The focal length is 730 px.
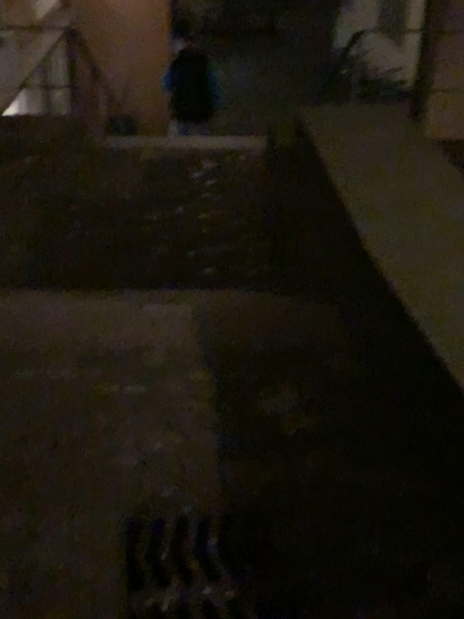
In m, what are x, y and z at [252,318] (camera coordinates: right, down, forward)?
(0.07, 0.03, 2.56)

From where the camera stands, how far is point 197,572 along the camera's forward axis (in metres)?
1.70

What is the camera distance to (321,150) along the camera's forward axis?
291 cm

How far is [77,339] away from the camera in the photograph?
7.92 feet

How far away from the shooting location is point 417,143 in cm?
307

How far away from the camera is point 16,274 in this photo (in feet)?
13.2

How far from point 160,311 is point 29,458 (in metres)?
0.80

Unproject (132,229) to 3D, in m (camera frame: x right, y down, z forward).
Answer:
(-0.62, -0.50, 4.55)

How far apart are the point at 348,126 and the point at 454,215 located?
892 millimetres

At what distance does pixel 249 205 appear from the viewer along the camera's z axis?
4.89 m

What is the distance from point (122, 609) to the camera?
159 centimetres

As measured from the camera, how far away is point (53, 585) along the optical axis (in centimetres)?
161

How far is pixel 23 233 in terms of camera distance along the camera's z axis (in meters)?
4.46

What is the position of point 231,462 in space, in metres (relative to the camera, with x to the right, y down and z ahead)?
(0.00, 0.41, 1.96)

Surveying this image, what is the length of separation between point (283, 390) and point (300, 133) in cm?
136

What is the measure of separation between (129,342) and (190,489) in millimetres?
664
